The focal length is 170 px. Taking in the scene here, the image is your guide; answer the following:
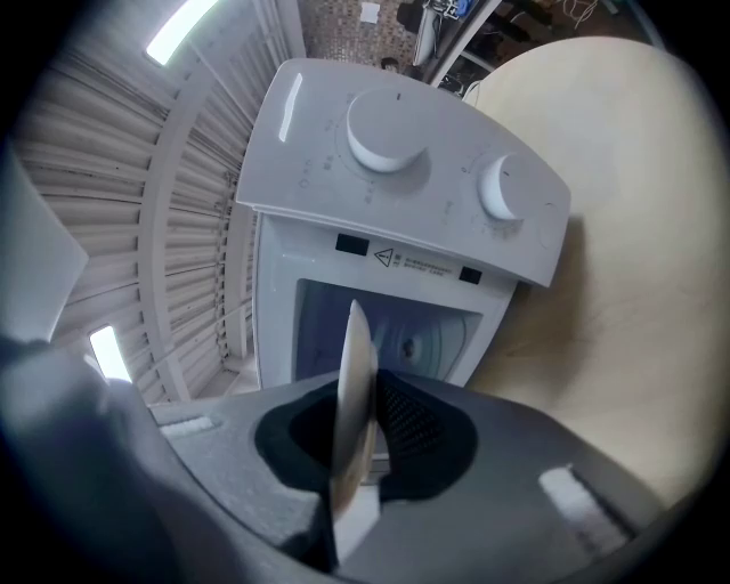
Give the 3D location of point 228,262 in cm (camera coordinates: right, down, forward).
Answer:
(-224.4, -43.0, 228.0)

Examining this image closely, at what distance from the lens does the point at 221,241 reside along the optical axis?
81.74 inches

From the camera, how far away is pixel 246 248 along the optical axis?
233.6 cm

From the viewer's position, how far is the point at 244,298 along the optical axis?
2.58 m

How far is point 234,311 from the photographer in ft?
8.04

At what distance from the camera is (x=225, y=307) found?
2430mm

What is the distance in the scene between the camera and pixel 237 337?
8.496 feet

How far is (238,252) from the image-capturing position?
7.490 ft

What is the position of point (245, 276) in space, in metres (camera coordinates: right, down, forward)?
(-2.047, -0.220, 2.488)

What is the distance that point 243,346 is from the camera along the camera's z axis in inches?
106.43

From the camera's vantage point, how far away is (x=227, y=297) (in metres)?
2.40

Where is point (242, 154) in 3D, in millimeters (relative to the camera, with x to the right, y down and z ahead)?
(-1917, -2044, 1838)
